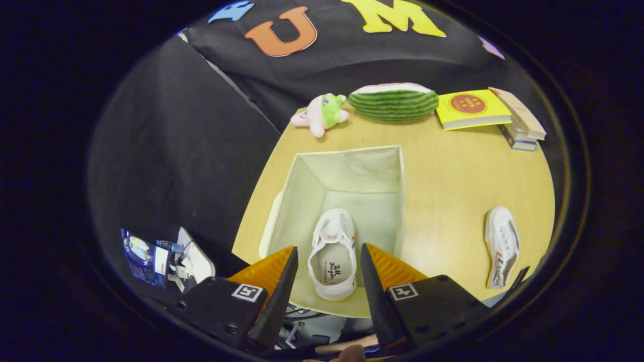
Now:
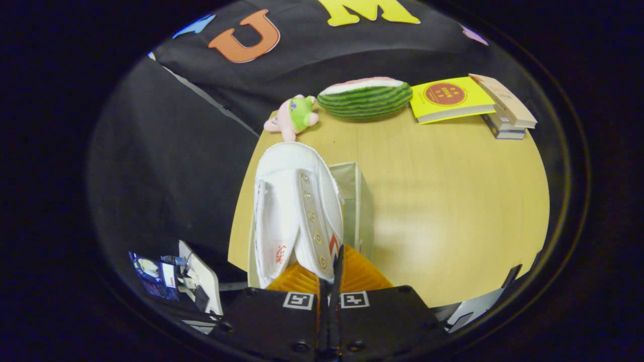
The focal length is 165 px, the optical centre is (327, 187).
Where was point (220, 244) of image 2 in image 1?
[225, 235]
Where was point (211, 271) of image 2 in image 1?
[209, 262]
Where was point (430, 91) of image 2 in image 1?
[454, 100]
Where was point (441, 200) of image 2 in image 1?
[464, 201]
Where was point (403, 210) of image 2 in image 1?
[429, 208]
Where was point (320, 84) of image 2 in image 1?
[349, 86]
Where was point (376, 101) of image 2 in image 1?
[407, 104]
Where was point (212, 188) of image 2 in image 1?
[226, 178]
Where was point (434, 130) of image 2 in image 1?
[457, 137]
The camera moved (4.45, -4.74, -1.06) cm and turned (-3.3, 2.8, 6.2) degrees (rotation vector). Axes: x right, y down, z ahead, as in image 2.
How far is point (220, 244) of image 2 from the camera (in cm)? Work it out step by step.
Same point in image 1: (225, 235)
Lens distortion: too large to triangulate
Estimated depth ≈ 80.9 cm
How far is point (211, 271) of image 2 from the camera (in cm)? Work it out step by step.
Same point in image 1: (209, 262)
Lens distortion: too large to triangulate
Estimated depth ≈ 49.3 cm
